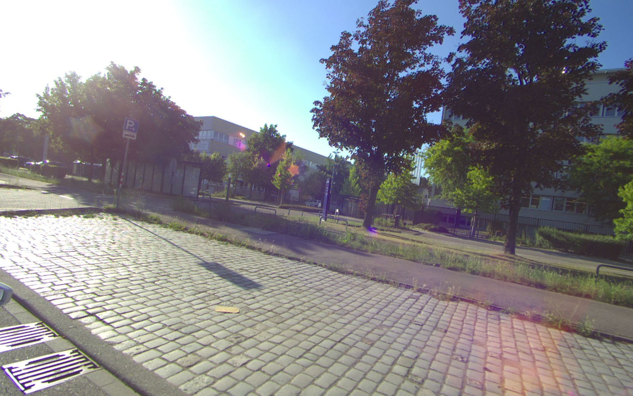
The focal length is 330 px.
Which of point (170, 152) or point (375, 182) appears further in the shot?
point (170, 152)

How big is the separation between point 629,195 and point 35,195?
113 ft

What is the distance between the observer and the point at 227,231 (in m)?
10.3

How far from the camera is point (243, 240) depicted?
8784mm

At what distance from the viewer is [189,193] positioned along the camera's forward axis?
26.8 metres

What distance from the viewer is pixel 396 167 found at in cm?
1652

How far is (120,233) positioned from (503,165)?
1338cm

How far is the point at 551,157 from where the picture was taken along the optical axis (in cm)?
1222

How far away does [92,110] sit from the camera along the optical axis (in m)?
24.9

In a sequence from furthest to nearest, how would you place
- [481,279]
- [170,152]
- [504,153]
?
[170,152] > [504,153] > [481,279]

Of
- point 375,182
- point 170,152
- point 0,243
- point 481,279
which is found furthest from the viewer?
point 170,152

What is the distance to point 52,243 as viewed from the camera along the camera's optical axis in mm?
6333

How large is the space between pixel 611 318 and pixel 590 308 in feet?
1.71

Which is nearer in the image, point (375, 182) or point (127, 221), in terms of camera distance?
point (127, 221)

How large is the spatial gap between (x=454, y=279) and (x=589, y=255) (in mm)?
24461

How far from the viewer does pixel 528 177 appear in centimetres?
1274

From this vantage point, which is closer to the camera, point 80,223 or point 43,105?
point 80,223

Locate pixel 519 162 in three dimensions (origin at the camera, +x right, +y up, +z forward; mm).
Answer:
(8142, 1718, 13139)

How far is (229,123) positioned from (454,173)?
2258 inches

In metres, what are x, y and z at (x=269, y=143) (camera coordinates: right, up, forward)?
(-8.88, 11.12, 59.72)

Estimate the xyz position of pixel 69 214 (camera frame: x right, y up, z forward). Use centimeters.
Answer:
(-750, -21, 983)

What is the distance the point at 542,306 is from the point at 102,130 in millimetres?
34112

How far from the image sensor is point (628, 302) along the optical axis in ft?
22.1
